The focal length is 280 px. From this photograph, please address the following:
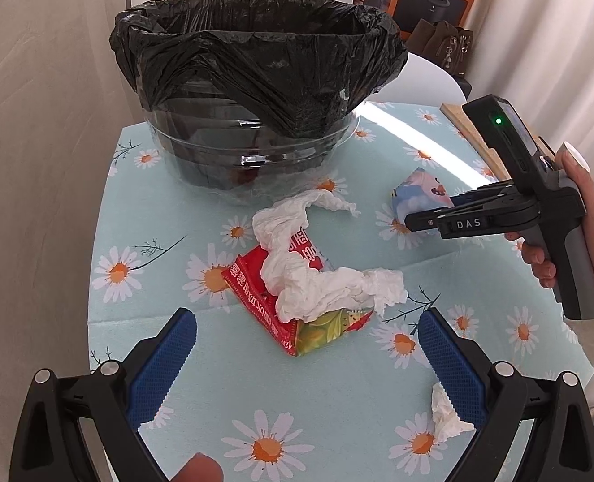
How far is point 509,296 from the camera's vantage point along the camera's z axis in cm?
25.9

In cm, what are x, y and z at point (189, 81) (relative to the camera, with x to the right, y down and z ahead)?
(-7.0, -10.1, 14.5)

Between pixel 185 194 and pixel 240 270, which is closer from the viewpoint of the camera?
pixel 240 270

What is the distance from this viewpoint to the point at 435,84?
1.618 feet

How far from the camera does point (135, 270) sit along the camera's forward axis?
0.236 meters

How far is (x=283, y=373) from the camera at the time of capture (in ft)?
0.674

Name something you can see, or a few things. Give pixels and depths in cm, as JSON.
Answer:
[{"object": "small tissue wad", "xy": [444, 412], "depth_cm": 16.8}, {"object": "red snack wrapper", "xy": [262, 296], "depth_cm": 21.0}, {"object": "black-lined trash bin", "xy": [257, 90], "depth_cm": 15.2}]

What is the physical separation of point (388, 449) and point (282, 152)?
265mm

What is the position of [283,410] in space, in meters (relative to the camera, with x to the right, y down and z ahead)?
(-0.011, 0.135, 0.189)

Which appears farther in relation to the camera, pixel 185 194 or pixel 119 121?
pixel 119 121

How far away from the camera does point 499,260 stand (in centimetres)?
28.5

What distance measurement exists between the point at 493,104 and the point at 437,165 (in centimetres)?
23.4

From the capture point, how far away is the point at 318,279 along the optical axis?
0.192 metres

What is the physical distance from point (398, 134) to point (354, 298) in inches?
12.03

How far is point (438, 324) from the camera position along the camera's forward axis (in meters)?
0.093

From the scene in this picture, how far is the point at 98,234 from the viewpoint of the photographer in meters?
0.251

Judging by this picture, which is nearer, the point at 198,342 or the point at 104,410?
the point at 104,410

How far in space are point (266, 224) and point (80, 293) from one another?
51.2 centimetres
